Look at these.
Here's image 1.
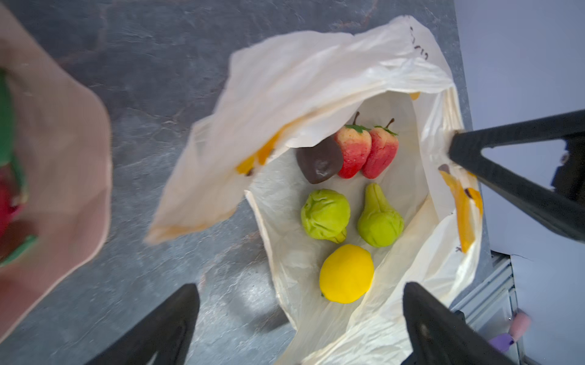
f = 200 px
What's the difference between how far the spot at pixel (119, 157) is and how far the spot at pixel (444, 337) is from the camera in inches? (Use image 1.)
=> 6.0 inches
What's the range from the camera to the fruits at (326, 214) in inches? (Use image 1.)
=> 10.1 inches
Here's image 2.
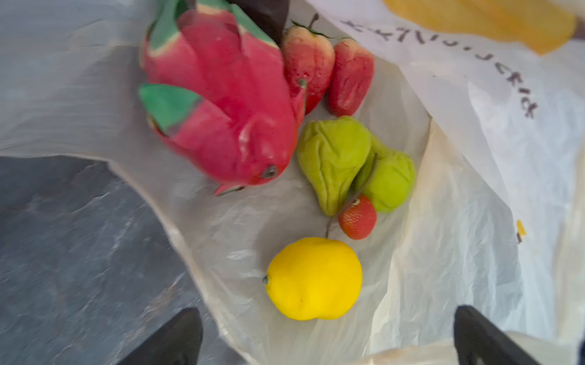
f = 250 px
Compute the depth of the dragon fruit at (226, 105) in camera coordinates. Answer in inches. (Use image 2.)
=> 5.6 inches
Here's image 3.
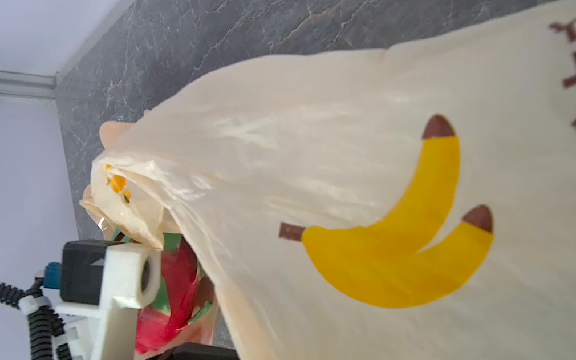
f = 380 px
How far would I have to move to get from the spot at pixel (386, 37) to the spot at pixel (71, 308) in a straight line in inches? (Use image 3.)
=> 9.5 inches
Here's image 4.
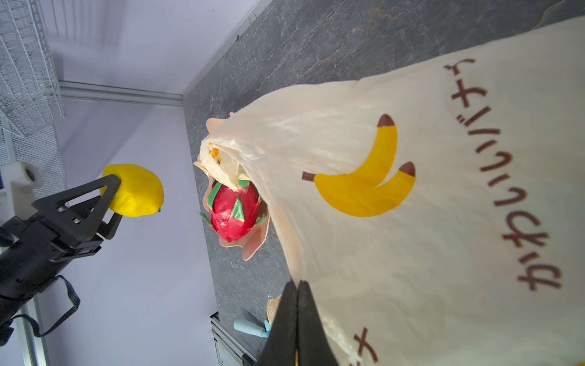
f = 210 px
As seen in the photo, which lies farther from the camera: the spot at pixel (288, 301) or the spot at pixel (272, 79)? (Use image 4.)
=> The spot at pixel (272, 79)
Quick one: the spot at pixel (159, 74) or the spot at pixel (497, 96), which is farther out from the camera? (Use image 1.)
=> The spot at pixel (497, 96)
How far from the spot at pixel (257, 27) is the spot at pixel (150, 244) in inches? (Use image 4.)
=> 24.9 inches
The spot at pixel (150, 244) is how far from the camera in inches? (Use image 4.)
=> 24.5 inches
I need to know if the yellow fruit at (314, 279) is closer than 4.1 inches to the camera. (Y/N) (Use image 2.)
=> N
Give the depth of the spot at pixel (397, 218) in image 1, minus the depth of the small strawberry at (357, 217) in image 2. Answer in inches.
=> 2.3 inches
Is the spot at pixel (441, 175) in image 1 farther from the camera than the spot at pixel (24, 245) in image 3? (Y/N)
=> N
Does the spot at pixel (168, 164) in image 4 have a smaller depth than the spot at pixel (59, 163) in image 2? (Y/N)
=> N
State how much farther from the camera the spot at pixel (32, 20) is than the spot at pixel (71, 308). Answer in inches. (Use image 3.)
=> 13.4 inches
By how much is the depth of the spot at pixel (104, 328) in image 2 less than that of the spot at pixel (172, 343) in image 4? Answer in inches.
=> 17.9 inches
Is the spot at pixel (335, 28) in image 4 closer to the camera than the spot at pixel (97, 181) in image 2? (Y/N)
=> N
